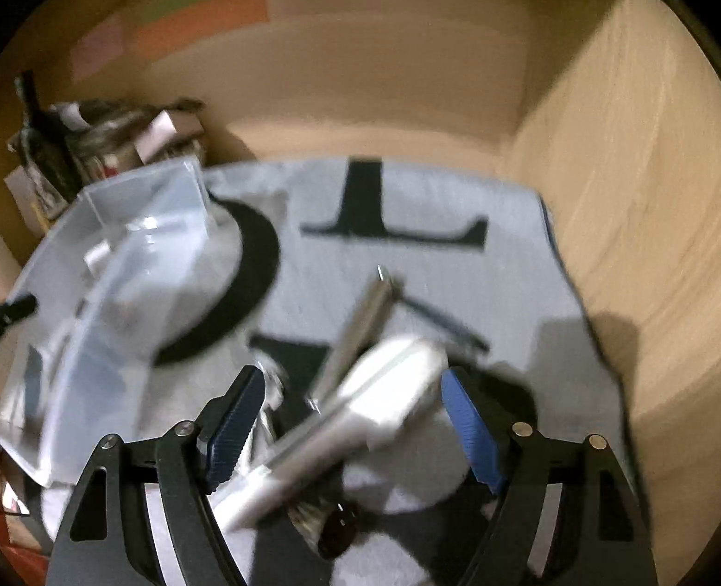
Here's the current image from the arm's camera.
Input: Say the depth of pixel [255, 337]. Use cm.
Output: About 17.9 cm.
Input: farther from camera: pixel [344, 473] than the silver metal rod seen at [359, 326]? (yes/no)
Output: No.
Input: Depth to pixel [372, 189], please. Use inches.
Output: About 11.3 in.
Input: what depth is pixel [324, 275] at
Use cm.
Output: About 21.4 cm.
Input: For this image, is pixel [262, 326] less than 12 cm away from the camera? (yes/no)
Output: No.
